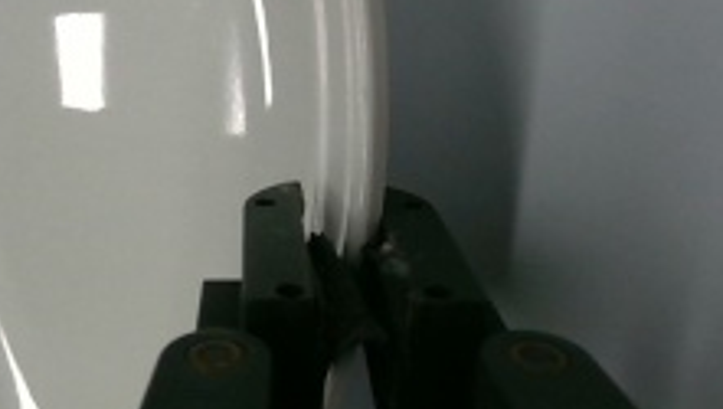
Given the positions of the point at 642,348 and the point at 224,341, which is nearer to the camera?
the point at 224,341

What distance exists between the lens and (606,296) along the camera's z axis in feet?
0.337

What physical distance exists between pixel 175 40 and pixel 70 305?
0.082 metres

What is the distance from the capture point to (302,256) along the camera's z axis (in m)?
0.085

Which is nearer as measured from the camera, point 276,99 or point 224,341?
point 224,341

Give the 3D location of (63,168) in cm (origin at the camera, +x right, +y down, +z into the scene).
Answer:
(-8.1, -1.0, 18.6)

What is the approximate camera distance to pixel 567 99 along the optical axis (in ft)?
0.345

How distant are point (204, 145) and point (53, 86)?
0.064 metres

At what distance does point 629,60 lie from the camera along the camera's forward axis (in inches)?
3.93

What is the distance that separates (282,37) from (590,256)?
2.43 inches

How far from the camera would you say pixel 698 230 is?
0.096 meters

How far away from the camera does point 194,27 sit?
150 millimetres

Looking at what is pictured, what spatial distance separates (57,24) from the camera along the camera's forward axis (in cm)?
18.2

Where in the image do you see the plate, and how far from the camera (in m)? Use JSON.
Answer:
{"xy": [122, 50], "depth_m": 0.168}

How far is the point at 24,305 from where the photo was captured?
7.89 inches

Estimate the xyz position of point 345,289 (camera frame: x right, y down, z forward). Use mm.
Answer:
(-2, 10, 86)

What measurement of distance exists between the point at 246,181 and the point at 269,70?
0.92 inches

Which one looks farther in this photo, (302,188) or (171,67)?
(171,67)
